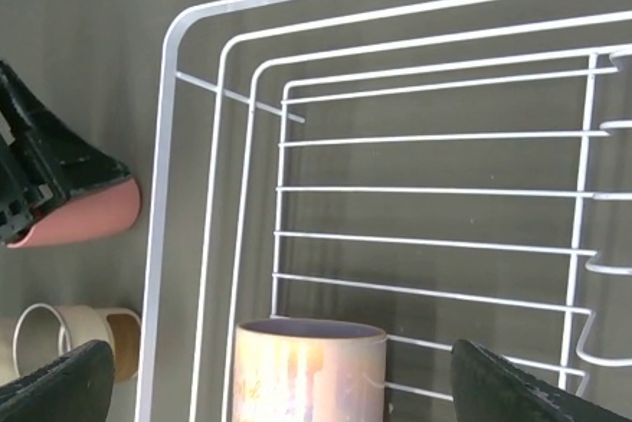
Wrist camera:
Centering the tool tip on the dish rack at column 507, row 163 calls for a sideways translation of 128 mm right.
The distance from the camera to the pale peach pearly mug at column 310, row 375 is 281 mm.
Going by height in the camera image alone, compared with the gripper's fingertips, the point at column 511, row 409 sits lower.
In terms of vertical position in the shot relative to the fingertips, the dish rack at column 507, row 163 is further up.
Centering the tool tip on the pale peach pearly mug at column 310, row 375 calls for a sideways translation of 12 mm right.
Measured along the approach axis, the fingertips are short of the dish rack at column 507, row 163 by 179 mm.
